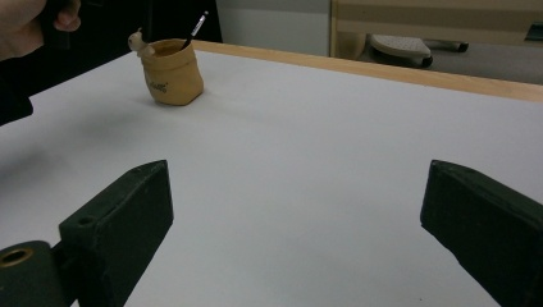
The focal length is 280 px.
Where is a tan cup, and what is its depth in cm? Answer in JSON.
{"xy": [174, 81], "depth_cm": 39.1}
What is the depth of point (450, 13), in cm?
116.9
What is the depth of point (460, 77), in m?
0.440
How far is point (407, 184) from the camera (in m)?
0.258
